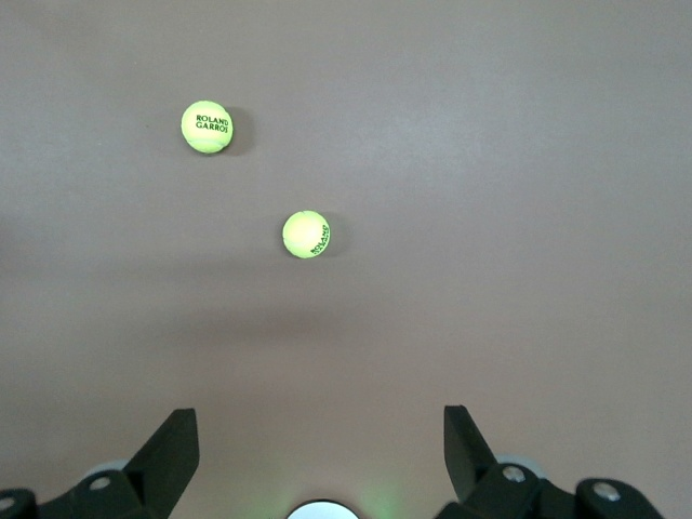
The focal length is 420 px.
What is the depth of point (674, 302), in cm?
64.7
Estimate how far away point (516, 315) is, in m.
0.655
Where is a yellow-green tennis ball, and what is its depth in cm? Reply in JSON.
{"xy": [205, 124], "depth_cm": 54.9}
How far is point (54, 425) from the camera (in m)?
0.696
